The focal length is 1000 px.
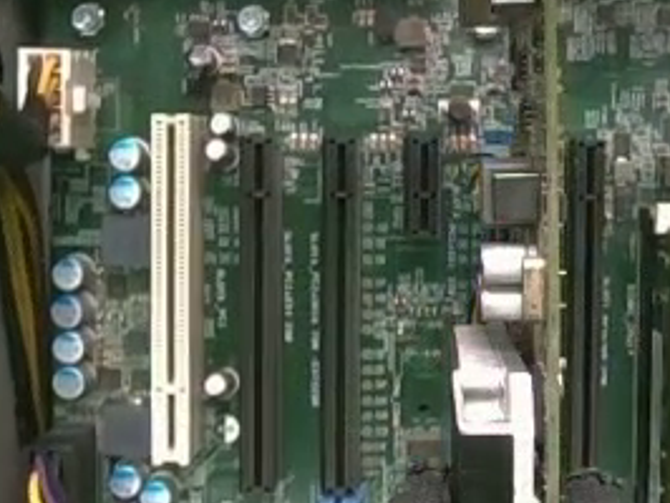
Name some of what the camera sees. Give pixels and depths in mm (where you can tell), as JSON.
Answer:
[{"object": "gpu", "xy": [499, 421]}, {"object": "green board", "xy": [268, 41], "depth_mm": 253}]

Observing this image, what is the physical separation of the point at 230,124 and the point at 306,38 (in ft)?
0.097

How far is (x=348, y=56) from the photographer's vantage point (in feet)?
0.823

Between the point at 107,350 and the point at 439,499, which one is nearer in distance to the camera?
the point at 439,499

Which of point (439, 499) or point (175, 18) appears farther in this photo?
point (175, 18)

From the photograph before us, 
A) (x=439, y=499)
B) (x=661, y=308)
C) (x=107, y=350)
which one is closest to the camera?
(x=439, y=499)

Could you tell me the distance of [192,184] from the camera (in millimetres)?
247

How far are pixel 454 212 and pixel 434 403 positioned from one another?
49 mm

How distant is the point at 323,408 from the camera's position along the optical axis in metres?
0.255

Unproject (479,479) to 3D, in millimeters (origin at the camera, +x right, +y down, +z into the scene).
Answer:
(19, 30, 132)

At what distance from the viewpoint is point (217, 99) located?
25.3cm

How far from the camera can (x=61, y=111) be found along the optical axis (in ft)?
0.769

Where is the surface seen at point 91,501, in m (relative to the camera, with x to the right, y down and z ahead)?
(-0.061, 0.063, 0.261)

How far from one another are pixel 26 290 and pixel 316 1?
0.101 meters

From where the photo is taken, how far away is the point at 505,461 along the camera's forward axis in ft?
0.432

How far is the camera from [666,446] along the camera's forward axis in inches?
9.68

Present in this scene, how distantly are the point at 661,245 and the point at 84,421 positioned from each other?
15.1 centimetres

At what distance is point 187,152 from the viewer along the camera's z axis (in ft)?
0.796
